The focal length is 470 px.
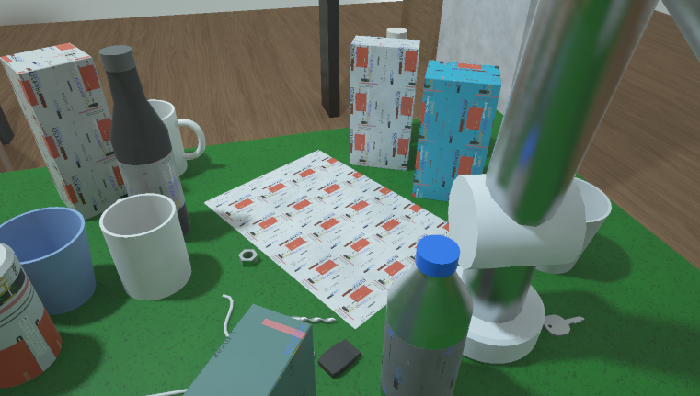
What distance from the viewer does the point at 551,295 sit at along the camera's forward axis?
518mm

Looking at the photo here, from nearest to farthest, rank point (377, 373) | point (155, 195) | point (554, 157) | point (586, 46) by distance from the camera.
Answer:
point (586, 46), point (554, 157), point (377, 373), point (155, 195)

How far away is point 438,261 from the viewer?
1.032ft

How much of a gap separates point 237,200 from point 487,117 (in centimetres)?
34.9

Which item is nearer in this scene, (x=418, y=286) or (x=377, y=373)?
(x=418, y=286)

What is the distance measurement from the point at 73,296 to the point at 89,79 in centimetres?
24.7

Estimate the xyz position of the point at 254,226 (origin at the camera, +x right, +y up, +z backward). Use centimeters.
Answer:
(-12.4, -3.7, -60.8)

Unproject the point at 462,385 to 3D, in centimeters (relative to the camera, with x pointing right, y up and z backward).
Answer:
(10.3, -17.2, -42.9)

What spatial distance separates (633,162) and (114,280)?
2575mm

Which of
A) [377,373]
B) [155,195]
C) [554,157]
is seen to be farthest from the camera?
[155,195]

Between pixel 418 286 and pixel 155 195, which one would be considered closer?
pixel 418 286

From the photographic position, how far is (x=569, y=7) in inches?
10.18

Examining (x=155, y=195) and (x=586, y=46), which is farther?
(x=155, y=195)

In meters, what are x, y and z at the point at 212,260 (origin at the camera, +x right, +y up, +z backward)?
(-0.162, -0.074, -0.557)

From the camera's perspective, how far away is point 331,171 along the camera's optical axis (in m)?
0.72

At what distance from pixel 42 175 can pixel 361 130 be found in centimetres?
47.7

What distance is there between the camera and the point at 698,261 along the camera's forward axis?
71.67 inches

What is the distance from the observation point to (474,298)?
0.44m

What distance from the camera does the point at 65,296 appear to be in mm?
478

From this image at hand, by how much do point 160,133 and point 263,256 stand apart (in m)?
0.18

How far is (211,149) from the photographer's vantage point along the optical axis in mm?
766

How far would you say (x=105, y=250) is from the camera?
22.41 inches

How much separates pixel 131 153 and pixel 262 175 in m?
0.23
